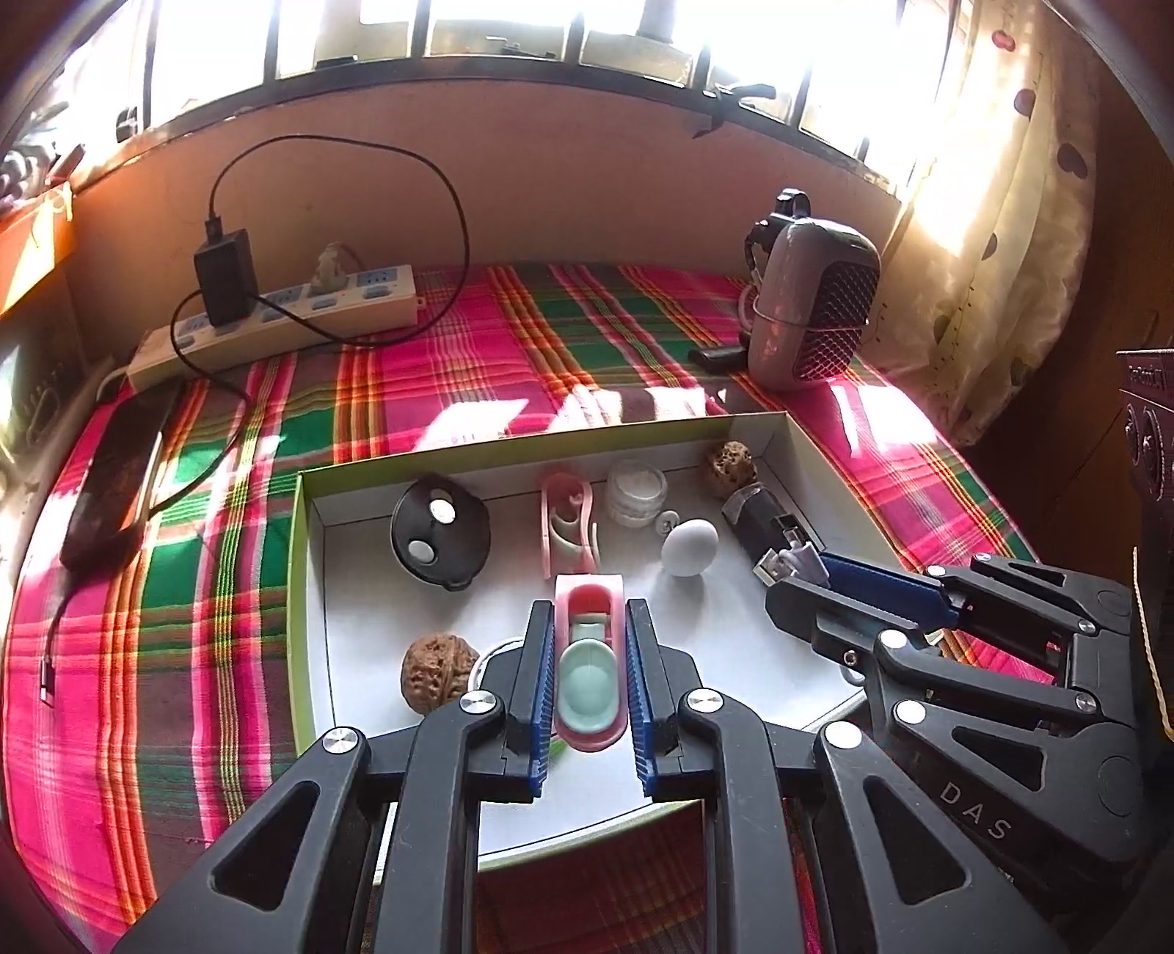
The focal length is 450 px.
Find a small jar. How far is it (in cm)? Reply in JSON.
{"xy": [637, 488], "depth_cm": 19.6}
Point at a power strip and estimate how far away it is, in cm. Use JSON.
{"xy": [376, 299], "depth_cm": 27.7}
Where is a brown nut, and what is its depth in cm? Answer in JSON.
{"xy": [438, 664], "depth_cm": 12.6}
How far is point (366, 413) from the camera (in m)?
0.227
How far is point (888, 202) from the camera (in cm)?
45.5
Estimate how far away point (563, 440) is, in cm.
19.0
